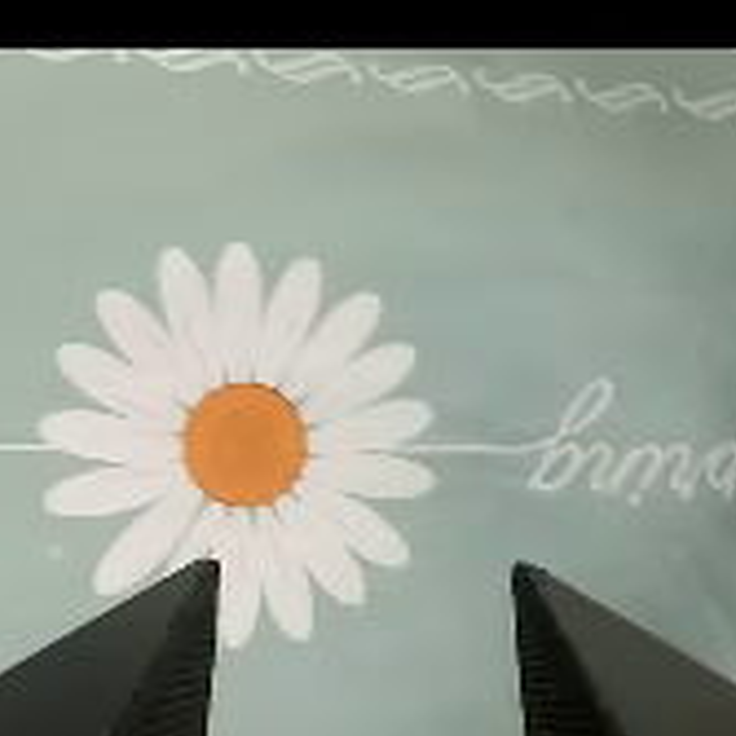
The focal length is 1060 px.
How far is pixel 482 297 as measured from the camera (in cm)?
34.2

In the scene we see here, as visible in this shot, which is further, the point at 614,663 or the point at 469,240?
the point at 469,240

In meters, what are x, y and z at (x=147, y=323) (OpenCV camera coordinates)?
(-0.065, -0.013, 0.313)

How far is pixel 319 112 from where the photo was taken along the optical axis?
0.327 meters

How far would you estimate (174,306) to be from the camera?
31.5 cm

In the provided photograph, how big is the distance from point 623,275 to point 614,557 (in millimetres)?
95

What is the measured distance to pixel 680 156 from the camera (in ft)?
1.183

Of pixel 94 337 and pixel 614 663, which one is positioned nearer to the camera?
pixel 614 663

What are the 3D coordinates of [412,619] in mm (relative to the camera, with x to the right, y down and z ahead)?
(14, 81, 335)

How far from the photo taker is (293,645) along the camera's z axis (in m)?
0.325

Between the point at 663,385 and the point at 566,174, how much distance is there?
0.079m

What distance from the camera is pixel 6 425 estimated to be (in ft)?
0.994

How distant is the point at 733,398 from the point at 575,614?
287mm

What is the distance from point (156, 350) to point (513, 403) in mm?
115

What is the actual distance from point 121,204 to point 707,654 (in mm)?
248

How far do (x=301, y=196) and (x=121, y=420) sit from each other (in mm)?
87

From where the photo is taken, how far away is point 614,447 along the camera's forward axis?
35.5cm

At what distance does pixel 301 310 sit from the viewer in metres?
0.326

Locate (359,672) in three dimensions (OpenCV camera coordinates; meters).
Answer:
(-0.003, 0.096, 0.331)

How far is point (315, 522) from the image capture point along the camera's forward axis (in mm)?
327

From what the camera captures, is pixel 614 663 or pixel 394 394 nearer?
pixel 614 663
